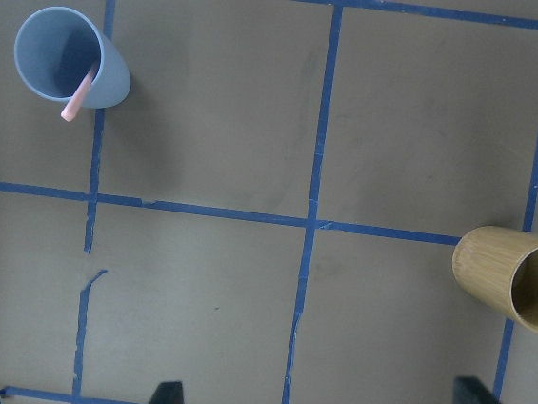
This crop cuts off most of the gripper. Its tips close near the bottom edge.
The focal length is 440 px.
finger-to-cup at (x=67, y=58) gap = 43.1cm
